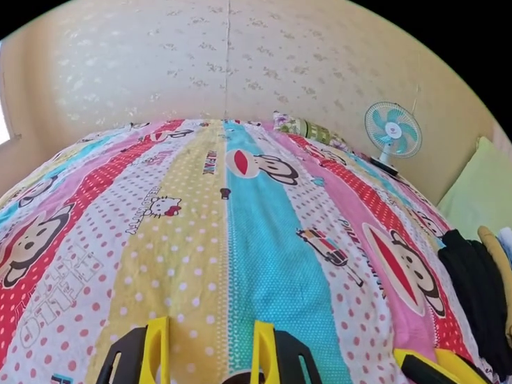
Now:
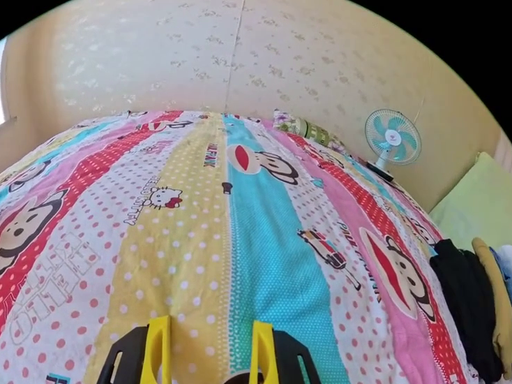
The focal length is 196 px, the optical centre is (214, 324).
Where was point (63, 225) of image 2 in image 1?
[70, 237]
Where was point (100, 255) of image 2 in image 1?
[103, 263]
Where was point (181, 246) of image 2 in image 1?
[179, 250]
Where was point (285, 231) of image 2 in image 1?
[283, 231]
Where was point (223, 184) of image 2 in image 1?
[221, 190]
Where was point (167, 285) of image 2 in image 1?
[166, 287]
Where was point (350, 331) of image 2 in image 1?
[352, 329]
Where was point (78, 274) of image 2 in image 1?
[83, 281]
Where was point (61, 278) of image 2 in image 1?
[67, 286]
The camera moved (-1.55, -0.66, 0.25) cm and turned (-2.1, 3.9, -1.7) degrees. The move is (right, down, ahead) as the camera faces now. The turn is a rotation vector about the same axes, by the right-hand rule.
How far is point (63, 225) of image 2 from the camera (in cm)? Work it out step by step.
In image 1: (70, 237)
Lens distortion: too large to triangulate
Depth by eye ≈ 21.6 cm
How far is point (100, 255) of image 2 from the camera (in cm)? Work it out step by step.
In image 1: (103, 263)
Lens distortion: too large to triangulate
Depth by eye ≈ 19.4 cm
